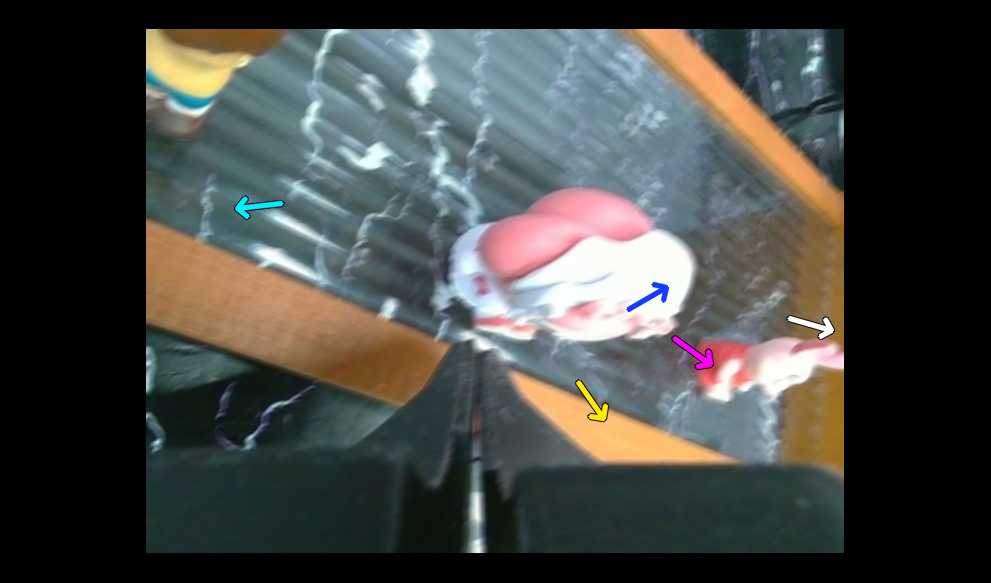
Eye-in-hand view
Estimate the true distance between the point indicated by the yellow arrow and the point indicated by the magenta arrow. 6.1 centimeters.
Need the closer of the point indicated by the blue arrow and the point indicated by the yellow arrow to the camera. The point indicated by the blue arrow.
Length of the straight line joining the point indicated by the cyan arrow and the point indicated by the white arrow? 29.8 centimeters.
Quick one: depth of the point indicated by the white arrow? 31.1 centimeters.
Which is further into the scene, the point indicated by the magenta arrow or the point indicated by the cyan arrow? The point indicated by the magenta arrow.
